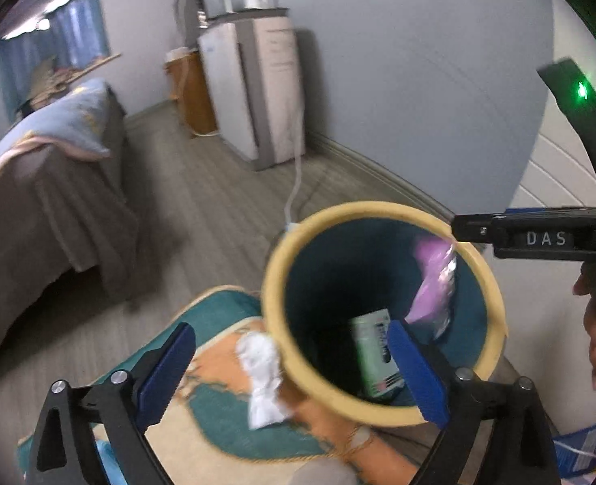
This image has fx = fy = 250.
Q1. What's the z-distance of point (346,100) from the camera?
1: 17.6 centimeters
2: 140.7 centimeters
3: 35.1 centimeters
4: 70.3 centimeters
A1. 4: 70.3 centimeters

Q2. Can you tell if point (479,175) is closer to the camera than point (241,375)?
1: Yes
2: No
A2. 2: No

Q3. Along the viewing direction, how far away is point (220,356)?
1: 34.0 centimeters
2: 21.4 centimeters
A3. 2: 21.4 centimeters

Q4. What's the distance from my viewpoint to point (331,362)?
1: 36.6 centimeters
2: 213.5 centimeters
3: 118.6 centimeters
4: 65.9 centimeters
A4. 1: 36.6 centimeters

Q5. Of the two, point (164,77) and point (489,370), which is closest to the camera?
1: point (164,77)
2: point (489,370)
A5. 2: point (489,370)

